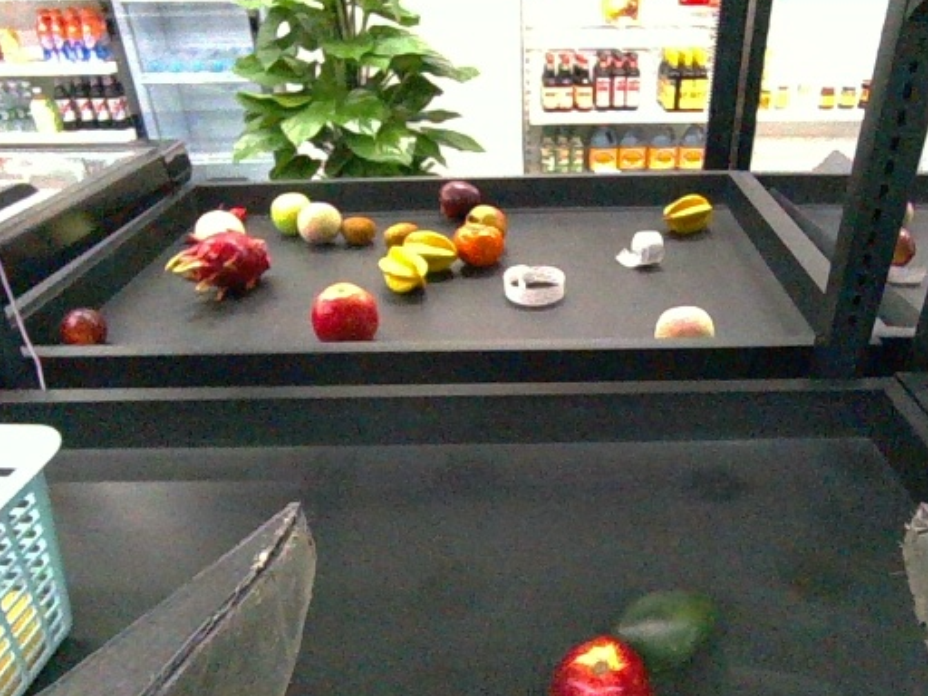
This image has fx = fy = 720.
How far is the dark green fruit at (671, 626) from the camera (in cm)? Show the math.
Actual span ≈ 5.8 cm
Edge pixels: (644, 596), (695, 652)
Span in pixels = √((695 - 644)² + (652 - 596)²) = 76 px
Distance = focal length · actual span / span in pixels = 720 · 5.8 / 76 = 54.9 cm
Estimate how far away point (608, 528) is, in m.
0.72
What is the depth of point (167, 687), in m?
0.07
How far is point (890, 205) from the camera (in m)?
0.74
